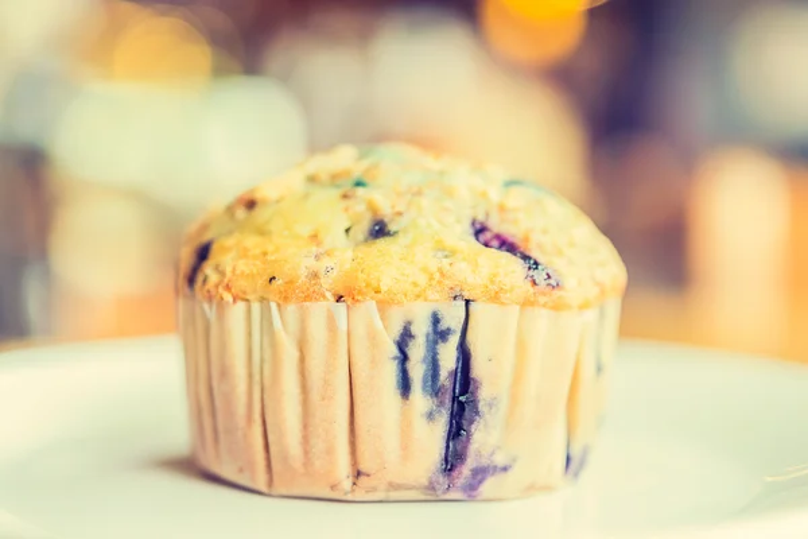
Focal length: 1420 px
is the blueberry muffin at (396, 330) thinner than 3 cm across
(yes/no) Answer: no
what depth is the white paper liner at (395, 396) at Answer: roughly 22.1 cm
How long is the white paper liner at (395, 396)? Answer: roughly 6.6 cm
